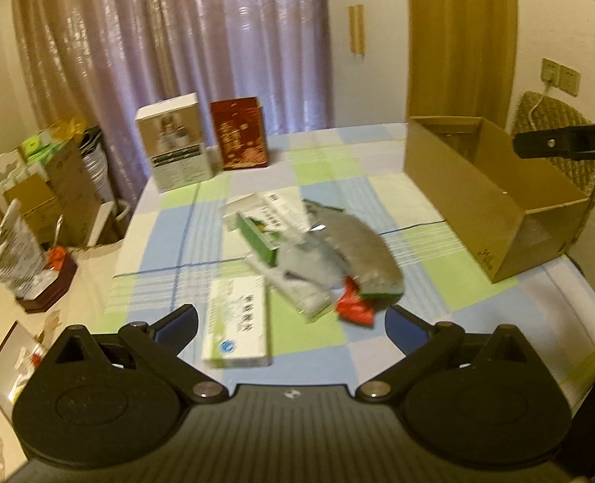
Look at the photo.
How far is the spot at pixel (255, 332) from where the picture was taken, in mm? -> It's about 302mm away.
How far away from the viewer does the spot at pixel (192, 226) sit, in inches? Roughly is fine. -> It's about 19in away.
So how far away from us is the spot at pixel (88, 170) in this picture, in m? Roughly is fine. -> 1.14m or so.
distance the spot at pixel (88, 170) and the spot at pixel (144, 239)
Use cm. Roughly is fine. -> Somewhere around 108cm.
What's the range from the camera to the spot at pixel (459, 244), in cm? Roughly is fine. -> The depth is 41cm.
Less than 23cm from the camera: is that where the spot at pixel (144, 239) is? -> No.
